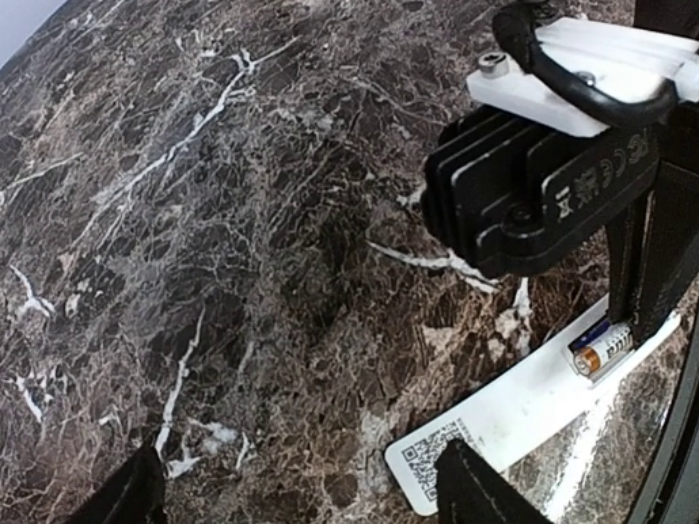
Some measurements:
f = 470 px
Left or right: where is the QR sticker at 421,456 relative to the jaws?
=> right
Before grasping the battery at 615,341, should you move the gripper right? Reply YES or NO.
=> YES
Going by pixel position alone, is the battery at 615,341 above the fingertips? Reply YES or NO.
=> YES
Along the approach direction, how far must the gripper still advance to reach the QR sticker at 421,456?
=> 5.2 centimetres
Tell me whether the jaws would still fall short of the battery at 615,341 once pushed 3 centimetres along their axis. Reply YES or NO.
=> YES
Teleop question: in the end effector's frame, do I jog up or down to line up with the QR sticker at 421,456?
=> down
